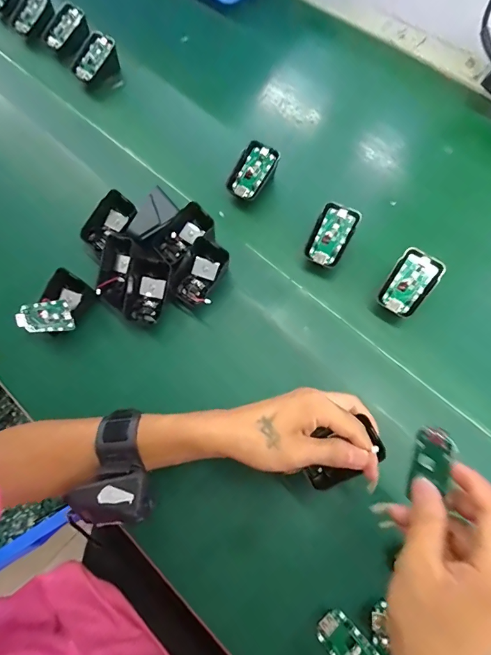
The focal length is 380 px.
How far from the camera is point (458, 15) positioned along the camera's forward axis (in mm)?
620

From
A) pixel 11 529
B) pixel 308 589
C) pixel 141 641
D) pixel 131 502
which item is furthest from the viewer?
pixel 11 529

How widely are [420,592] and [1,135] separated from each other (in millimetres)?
1170

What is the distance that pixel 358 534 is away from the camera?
0.326m

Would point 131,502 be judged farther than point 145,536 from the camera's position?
No

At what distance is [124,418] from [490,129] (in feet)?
2.244

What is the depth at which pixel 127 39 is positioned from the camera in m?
0.586

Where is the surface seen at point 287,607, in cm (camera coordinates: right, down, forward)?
(3.5, 23.6, 31.7)

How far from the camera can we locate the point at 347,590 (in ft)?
1.051

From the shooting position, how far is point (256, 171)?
0.454m

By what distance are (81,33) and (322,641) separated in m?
0.801

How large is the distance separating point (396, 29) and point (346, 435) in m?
0.627

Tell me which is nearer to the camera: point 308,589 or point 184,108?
point 308,589

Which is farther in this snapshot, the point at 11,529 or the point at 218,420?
the point at 11,529

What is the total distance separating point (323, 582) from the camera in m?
0.322

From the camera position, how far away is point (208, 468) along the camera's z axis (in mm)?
347

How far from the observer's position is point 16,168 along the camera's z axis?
1044mm

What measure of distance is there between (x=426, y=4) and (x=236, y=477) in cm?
79.6

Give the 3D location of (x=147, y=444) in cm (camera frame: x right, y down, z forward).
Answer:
(-8.1, 9.7, 31.0)

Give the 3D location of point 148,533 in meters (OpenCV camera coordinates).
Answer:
(-0.085, 0.180, 0.330)

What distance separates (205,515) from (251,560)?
2.14 inches

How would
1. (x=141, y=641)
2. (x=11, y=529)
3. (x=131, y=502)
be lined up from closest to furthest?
1. (x=131, y=502)
2. (x=141, y=641)
3. (x=11, y=529)

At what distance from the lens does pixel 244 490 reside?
1.135 feet
